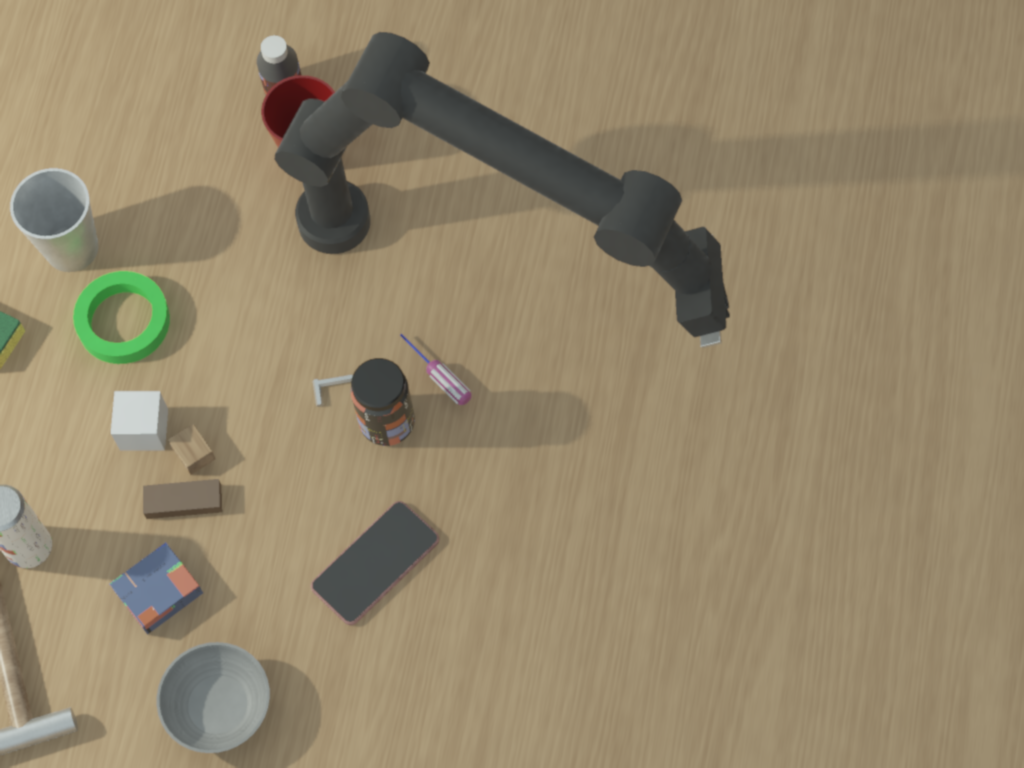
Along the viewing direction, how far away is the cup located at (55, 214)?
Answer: 8.4 ft
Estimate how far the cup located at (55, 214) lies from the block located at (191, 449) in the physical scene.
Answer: 1.1 ft
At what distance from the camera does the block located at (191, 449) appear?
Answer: 8.1 ft
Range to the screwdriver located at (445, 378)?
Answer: 8.1 ft
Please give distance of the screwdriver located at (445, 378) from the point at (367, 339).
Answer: 0.4 ft
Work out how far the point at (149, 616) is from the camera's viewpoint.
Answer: 7.8 ft
